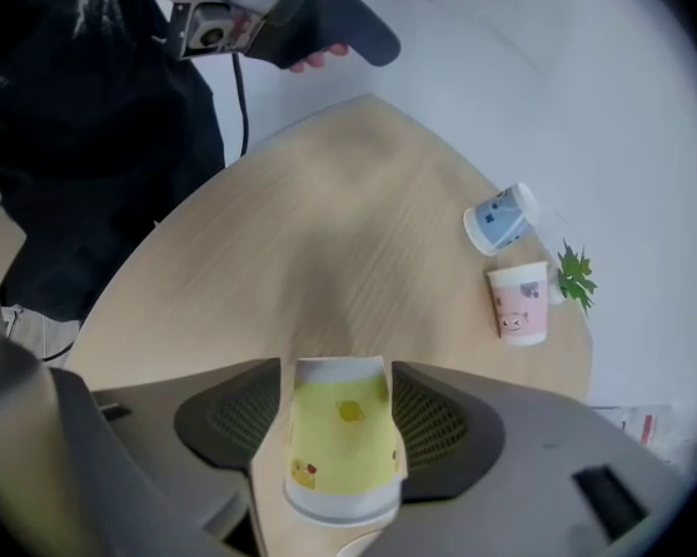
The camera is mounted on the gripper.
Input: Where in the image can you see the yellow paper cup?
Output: <340, 434>
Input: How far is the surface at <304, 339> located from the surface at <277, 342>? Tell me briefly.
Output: Best guess: 0.021 meters.
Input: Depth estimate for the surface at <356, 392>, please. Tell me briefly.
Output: It's roughly 0.085 meters from the lens.
